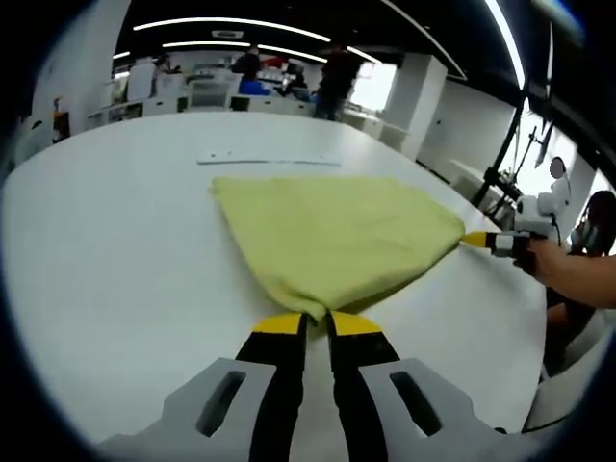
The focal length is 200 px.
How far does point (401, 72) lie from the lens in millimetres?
2971

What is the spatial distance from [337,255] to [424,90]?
13.969ft

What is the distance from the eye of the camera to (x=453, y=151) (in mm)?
3510

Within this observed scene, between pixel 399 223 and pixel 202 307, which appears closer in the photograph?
pixel 202 307

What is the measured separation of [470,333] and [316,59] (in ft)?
22.574

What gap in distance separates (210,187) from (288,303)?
194mm

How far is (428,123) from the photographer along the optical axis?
344.2 cm

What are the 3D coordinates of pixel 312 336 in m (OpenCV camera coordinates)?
(-0.003, 0.076, 0.130)

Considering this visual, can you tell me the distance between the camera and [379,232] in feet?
0.785

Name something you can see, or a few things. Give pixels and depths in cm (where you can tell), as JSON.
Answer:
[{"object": "yellow terry-cloth garment", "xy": [337, 236], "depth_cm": 21.3}, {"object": "white worktop", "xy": [126, 241]}, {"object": "thin pale strip", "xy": [269, 159], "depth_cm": 35.2}]

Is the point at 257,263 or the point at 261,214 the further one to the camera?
the point at 261,214

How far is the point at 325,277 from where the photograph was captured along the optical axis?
0.158 meters

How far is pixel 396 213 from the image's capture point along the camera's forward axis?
294 millimetres

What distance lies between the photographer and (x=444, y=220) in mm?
316

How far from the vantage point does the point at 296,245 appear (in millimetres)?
186

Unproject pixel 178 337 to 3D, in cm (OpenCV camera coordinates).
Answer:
(-9.3, 7.3, 10.0)

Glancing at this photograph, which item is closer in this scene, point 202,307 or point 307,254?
point 202,307

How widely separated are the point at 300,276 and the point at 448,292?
176 millimetres
